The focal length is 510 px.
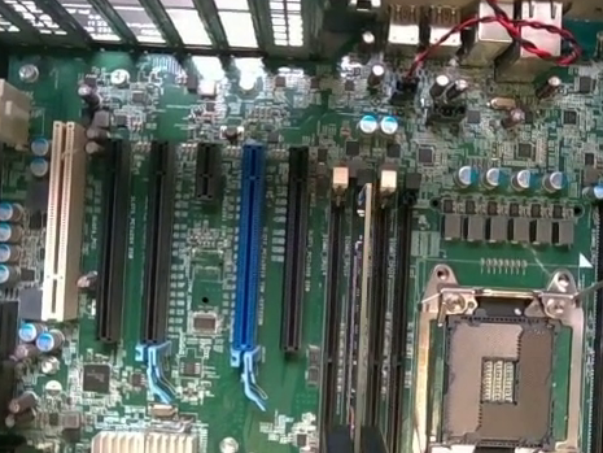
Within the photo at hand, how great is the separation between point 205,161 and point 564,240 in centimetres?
16.5

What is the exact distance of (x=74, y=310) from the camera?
227 millimetres

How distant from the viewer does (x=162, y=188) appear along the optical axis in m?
0.23

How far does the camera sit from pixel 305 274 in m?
0.23

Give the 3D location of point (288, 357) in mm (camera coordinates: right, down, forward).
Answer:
(-6, 60, 230)

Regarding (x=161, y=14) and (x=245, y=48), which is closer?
(x=161, y=14)

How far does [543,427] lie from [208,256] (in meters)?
0.17

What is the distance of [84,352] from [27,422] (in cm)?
4.1

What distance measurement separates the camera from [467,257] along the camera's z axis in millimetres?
232

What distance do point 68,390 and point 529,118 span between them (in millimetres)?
246

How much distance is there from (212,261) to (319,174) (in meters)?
0.06

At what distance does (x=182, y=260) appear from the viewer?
0.768 ft

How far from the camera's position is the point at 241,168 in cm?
23.6

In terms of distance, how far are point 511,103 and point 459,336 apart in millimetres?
110

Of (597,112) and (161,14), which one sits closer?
(161,14)

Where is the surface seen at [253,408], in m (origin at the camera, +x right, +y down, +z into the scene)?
(-0.022, 0.083, 0.229)

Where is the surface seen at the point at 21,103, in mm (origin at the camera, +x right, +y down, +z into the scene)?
(-124, -54, 230)

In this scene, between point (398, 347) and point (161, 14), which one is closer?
point (161, 14)

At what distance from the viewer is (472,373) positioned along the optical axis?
0.23 metres

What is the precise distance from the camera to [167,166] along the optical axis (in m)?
0.23

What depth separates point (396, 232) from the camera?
0.23 metres
